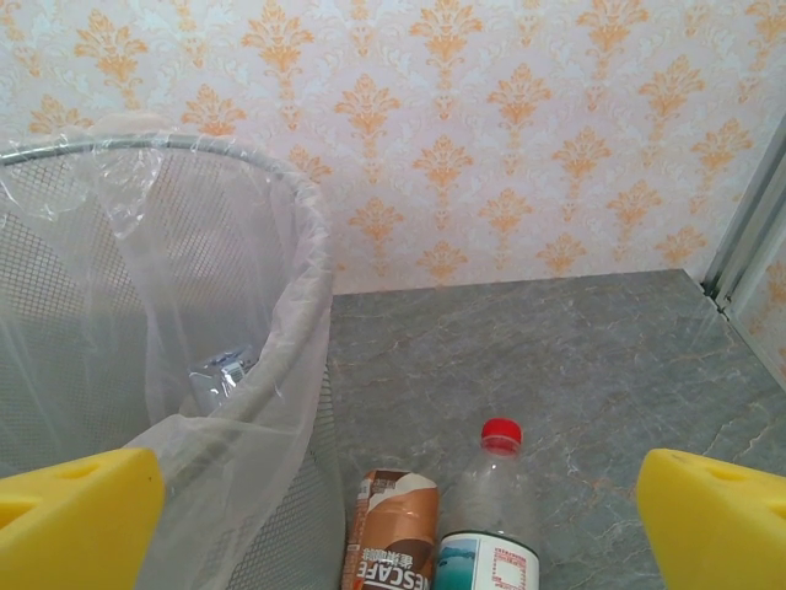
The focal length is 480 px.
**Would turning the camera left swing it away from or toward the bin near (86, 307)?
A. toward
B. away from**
A. toward

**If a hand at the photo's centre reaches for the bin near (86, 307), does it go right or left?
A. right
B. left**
B. left

